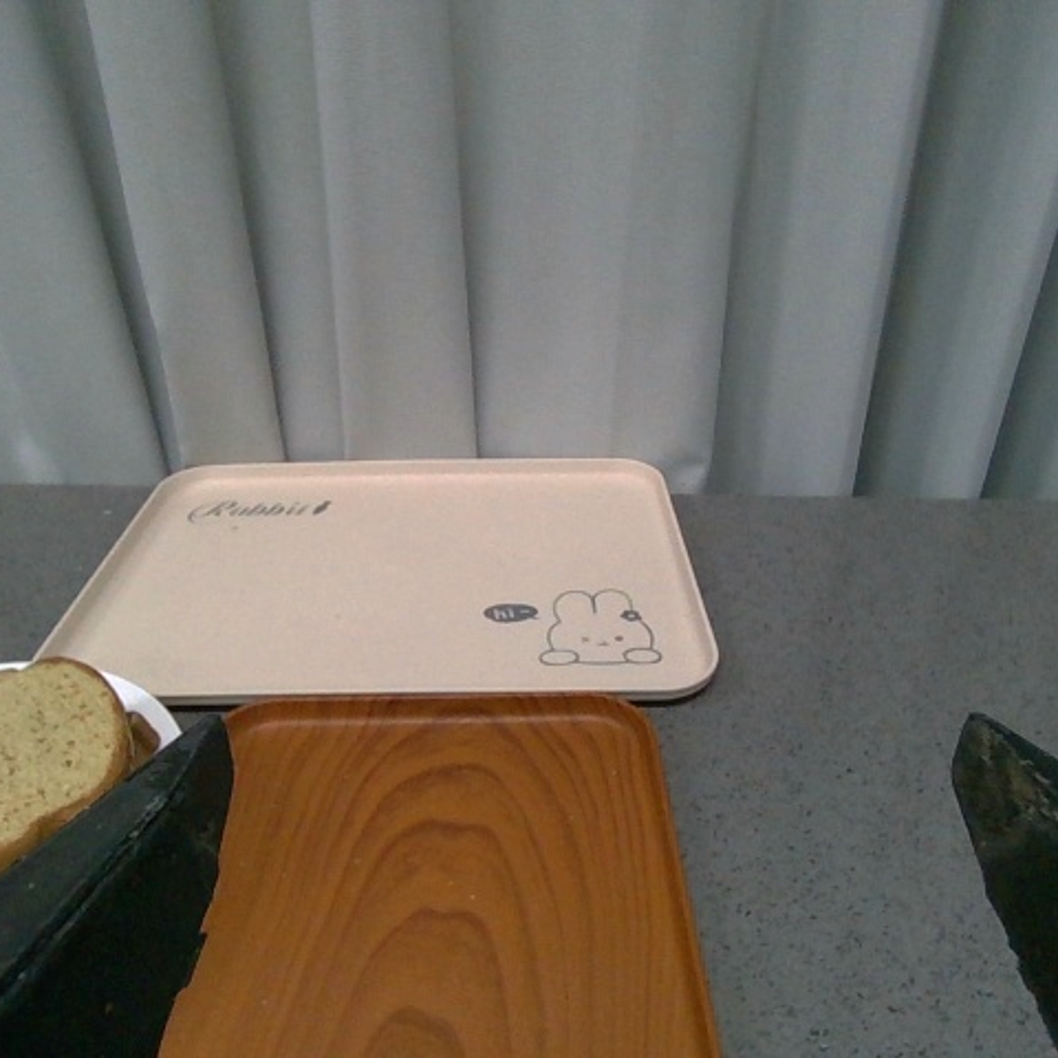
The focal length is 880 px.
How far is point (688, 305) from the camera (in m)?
0.59
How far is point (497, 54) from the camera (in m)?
0.52
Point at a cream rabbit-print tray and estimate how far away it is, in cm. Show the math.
Position in the image: (254, 583)
Opposite edges: (86, 584), (692, 578)
Apparent span = sqrt((692 - 86)**2 + (584 - 578)**2) = 606 px
True span ~ 37.6 cm
Depth = focal length * true span / apparent span = 880 * 37.6 / 606 = 54.6 cm
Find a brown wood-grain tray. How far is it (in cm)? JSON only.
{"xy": [450, 876], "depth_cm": 36.6}
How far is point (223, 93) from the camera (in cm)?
53.7
